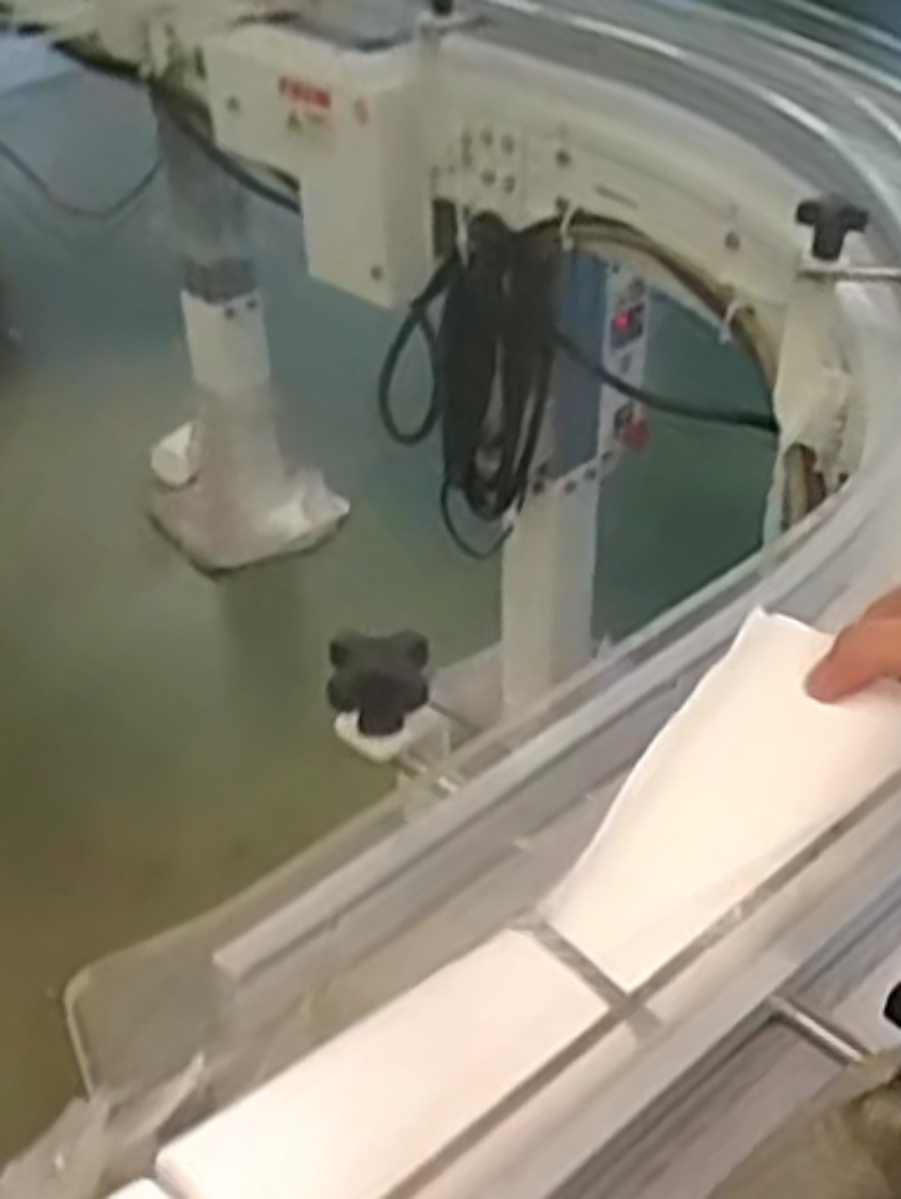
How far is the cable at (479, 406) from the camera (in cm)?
155.9
